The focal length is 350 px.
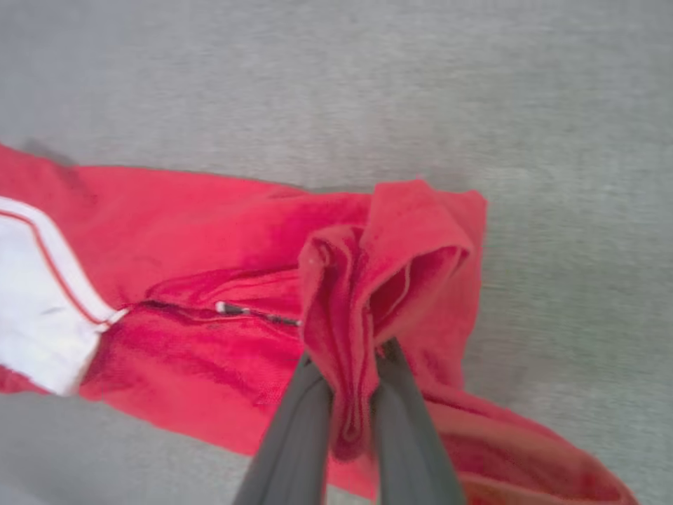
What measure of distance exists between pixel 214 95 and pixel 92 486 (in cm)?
27.0

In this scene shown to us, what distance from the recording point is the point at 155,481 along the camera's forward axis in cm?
21.1

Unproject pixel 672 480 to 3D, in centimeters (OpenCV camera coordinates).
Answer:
(13.5, 9.2, 12.7)

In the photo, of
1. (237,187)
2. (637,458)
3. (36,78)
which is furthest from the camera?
(36,78)

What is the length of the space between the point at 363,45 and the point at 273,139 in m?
0.07

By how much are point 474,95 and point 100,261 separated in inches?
8.50

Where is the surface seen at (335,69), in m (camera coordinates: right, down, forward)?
(-0.001, -0.100, 0.187)

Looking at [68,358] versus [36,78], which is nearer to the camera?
[68,358]

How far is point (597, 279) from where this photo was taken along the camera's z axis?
14.2cm

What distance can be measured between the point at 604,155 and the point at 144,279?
0.751 feet

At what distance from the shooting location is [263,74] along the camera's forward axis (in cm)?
20.2

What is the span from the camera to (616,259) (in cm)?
14.0

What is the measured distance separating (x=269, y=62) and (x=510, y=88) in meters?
0.13

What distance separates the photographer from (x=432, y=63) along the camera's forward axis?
17.2 cm

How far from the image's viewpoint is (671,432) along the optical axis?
0.13m

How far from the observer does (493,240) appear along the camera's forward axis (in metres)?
0.15

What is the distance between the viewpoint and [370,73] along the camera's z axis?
0.593ft

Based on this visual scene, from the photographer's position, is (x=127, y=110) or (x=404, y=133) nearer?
(x=404, y=133)

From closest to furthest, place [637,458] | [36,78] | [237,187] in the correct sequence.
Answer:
[637,458], [237,187], [36,78]

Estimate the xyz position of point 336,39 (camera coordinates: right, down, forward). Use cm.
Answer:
(0.0, -11.9, 19.0)

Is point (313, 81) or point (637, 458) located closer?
point (637, 458)

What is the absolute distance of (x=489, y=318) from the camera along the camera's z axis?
153 millimetres

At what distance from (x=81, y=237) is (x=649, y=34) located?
30.8 centimetres
